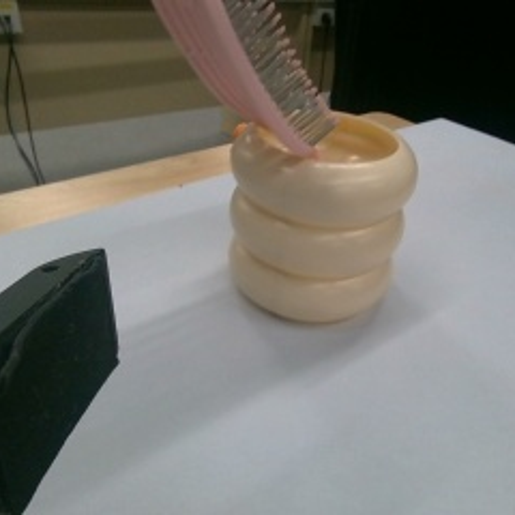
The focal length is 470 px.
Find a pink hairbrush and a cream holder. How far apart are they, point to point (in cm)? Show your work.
Pink hairbrush: pixel (232, 39), depth ≈ 17.2 cm
Cream holder: pixel (318, 219), depth ≈ 23.0 cm
Difference in the image plane ≈ 7.2 cm
Depth difference = 23.0 - 17.2 = 5.8 cm
Distance = √(difference in the image plane² + depth difference²) = √(7.2² + 5.8²) = 9.2 cm
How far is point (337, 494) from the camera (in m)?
0.19
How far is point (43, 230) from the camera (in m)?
0.33
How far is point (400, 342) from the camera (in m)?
0.27
